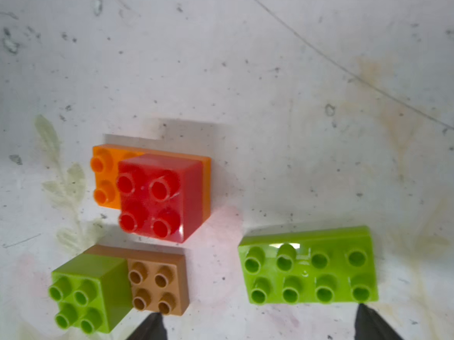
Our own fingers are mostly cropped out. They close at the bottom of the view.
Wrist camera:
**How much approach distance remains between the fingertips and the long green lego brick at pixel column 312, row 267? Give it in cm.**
2.7 centimeters

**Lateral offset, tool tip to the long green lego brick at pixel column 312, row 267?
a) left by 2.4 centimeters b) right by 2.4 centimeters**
b

